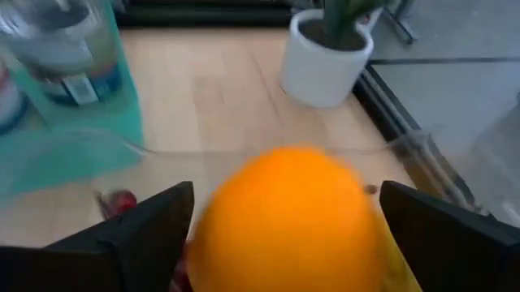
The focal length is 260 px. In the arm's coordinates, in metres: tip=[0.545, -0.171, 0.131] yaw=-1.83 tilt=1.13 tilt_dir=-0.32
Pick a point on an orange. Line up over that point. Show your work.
Orange: at (283, 219)
Going straight down, the gripper lands at: (287, 192)
Offset right in the picture ~ -0.004 m
Offset up in the picture ~ -0.019 m
Picture right, in the arm's axes = (cos(yaw), sin(yaw)) = (cos(-1.83), sin(-1.83)) = (-0.256, -0.967)
Picture up, in the arm's axes = (-sin(yaw), cos(yaw)) = (0.967, -0.256)
Move = offset right * picture right + offset up * picture up = -0.004 * (-0.256, -0.967) + (-0.019) * (0.967, -0.256) = (-0.017, 0.009) m
Goal = tip + move = (0.545, -0.171) + (-0.017, 0.009) = (0.528, -0.162) m
Distance to move = sqrt((-0.017)**2 + 0.009**2) = 0.019 m
Already lined up (within 0.02 m)? 0.019 < 0.02, so yes
